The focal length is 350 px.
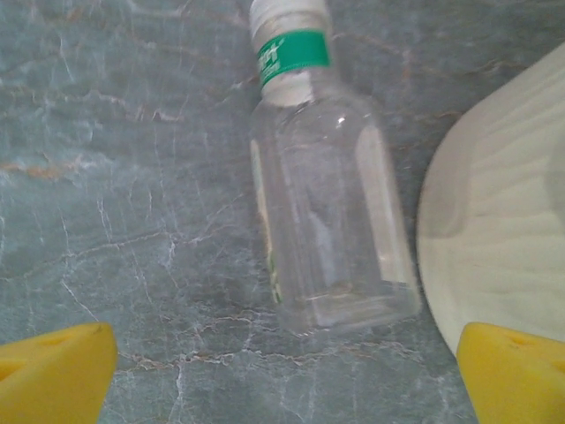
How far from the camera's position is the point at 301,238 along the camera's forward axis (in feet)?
0.482

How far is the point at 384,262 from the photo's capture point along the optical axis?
0.150 meters

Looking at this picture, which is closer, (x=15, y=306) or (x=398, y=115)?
(x=15, y=306)

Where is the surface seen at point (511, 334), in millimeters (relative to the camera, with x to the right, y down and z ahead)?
(54, 30, 82)

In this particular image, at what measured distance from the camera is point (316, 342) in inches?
7.35

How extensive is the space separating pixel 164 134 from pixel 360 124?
0.104 metres

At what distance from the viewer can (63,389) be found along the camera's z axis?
0.239 ft

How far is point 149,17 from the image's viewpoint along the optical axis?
19.3 cm

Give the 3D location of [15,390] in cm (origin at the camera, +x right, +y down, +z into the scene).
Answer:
(-4.8, 3.2, 6.1)

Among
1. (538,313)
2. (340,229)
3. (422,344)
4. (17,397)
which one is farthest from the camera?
(422,344)

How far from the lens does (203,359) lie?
0.175m

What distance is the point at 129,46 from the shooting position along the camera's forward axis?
18.9cm

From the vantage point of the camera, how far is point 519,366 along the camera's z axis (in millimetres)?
71

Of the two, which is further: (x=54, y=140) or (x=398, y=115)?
(x=398, y=115)

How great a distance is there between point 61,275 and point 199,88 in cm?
12.0

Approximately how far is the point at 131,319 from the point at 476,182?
6.93 inches

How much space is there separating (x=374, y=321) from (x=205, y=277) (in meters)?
0.089

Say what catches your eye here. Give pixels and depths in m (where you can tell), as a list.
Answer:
- grey table (106, 177): 0.178 m
- clear bottle (327, 194)
- bin (503, 238): 0.130 m
